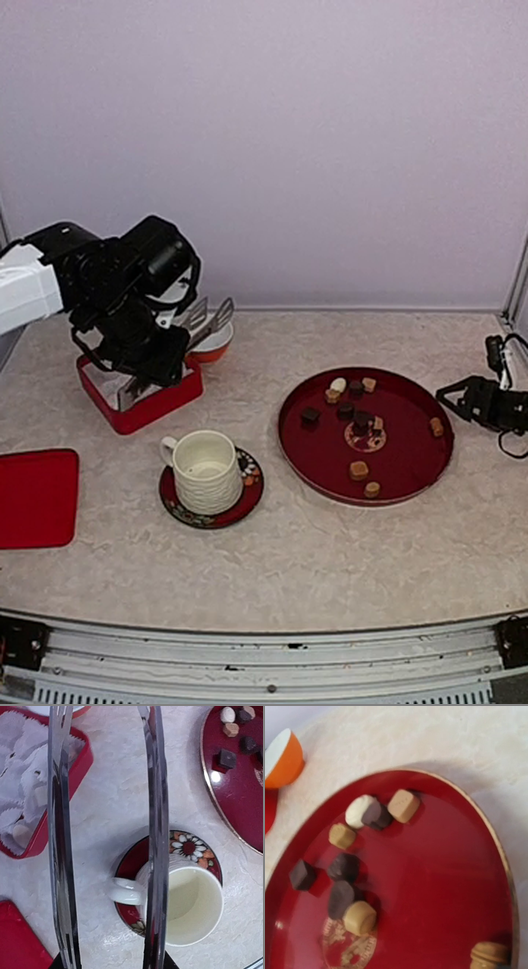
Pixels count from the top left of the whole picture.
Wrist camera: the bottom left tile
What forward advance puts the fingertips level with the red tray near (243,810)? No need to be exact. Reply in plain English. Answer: The forward distance from the fingertips along the gripper's pointing direction to the red tray near (243,810) is 208 mm.
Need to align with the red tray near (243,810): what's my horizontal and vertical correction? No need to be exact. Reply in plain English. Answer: To line the gripper up with the red tray near (243,810), it should move 212 mm to the right and 16 mm up.
